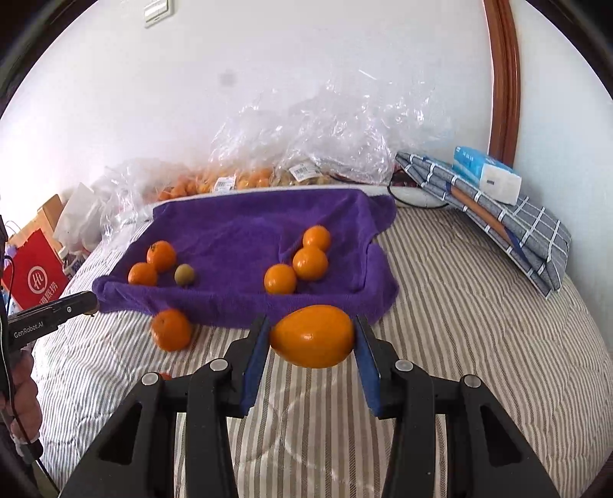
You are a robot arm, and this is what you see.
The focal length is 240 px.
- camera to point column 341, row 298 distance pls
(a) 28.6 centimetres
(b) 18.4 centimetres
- (b)
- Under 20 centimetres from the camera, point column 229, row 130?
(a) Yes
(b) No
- (b)
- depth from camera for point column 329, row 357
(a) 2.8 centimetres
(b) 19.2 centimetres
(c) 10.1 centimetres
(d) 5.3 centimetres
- (c)
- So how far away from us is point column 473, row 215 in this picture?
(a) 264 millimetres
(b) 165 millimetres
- (a)
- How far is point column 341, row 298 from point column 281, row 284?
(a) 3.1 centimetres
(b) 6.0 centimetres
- (b)
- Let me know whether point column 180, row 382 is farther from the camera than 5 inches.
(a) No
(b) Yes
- (a)
